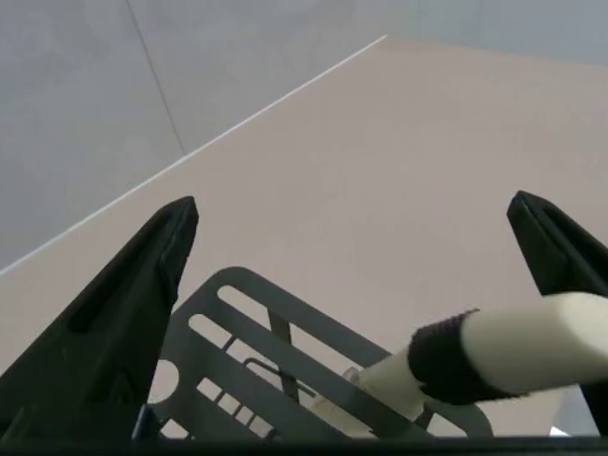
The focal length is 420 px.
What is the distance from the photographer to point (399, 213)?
54.4 cm

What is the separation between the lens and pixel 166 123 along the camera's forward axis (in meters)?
0.634

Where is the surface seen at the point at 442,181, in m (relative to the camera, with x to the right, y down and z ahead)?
(0.201, -0.067, 0.592)

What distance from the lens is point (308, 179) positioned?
625mm

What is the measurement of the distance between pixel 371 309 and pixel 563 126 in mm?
497

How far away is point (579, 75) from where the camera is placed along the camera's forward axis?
75.1 centimetres

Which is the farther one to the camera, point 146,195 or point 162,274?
point 146,195

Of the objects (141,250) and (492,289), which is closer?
(141,250)

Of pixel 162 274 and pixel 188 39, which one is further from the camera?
pixel 188 39

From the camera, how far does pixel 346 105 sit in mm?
755

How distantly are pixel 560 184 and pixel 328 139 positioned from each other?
1.186ft

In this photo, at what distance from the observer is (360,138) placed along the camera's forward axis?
699mm

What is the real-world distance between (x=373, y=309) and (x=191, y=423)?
0.307 meters

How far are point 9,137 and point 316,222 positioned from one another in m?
0.365

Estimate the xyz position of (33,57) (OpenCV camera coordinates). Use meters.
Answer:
(-0.298, -0.188, 0.472)

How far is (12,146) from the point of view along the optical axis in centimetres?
48.6

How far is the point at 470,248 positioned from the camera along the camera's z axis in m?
0.483
